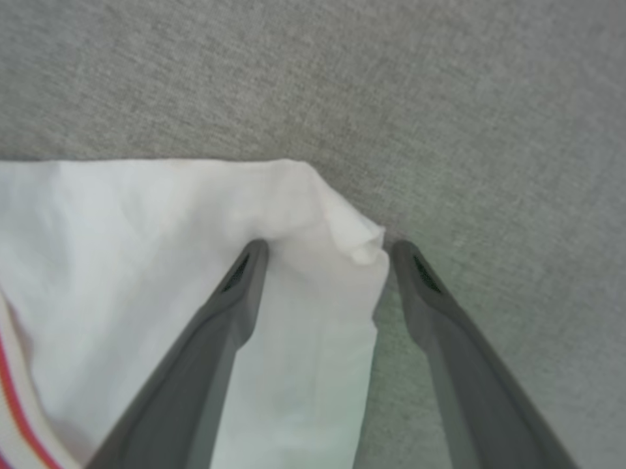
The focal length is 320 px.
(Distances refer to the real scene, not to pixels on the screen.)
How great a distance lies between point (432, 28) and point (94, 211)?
11.6 cm

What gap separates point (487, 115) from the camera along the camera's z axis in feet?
0.332

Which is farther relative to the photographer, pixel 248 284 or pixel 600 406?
pixel 600 406

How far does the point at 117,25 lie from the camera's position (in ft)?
0.275

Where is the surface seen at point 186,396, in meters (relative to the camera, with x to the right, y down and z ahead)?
(-0.025, 0.032, 0.064)

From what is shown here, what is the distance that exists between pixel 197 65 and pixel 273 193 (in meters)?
0.041

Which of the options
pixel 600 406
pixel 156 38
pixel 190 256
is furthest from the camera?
pixel 600 406

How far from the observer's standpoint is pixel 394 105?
9.6cm

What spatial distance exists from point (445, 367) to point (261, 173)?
0.237 feet

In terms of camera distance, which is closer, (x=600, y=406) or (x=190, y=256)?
(x=190, y=256)

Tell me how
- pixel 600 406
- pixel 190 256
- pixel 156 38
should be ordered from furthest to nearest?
pixel 600 406, pixel 190 256, pixel 156 38

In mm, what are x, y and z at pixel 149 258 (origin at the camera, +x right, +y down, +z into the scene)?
(-52, 7, 102)

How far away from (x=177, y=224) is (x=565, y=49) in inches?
5.54

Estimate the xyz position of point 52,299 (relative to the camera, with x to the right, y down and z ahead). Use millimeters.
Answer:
(-84, 21, 103)

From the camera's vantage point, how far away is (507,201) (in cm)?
10.9

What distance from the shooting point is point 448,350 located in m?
0.071

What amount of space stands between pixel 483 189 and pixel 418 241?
0.094ft

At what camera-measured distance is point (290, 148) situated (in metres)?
0.097

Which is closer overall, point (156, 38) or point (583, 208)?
point (156, 38)

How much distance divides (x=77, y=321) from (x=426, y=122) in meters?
0.130

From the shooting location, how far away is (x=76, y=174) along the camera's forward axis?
96 mm

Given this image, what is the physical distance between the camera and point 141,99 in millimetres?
92

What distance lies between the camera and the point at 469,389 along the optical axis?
63 mm
